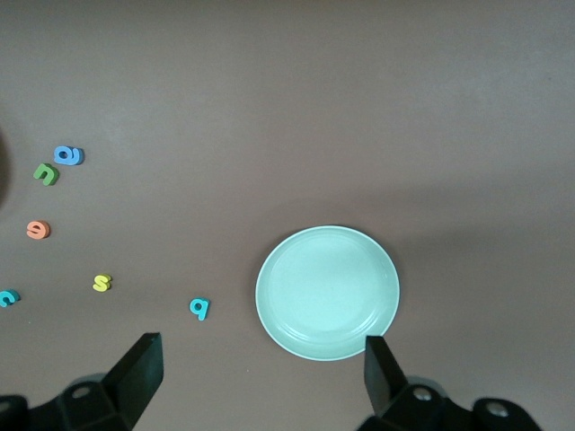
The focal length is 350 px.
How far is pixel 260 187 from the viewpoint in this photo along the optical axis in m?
0.471

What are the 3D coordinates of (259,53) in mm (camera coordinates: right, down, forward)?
(-39, -208, 439)

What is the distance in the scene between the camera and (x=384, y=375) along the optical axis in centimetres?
11.8

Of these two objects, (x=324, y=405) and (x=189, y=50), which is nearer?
(x=189, y=50)

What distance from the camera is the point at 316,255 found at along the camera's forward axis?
19.17 inches

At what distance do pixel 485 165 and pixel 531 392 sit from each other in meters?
0.367

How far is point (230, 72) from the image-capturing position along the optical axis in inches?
17.43

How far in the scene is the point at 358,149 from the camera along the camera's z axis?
462mm

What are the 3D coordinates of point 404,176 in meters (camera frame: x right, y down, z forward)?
(0.156, -0.055, 0.470)

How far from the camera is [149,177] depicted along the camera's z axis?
18.41 inches

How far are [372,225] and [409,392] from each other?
0.388 meters

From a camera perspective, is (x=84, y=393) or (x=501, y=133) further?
(x=501, y=133)

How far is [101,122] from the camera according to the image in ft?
1.487

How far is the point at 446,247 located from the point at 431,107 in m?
0.194

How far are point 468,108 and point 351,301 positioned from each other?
30.6 cm

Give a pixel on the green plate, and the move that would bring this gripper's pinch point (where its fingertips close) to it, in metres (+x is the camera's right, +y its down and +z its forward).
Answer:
[326, 292], offset (0.064, 0.048, 0.334)

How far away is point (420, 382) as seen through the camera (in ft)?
1.742

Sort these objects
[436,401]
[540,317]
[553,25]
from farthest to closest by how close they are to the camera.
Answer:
[540,317], [553,25], [436,401]
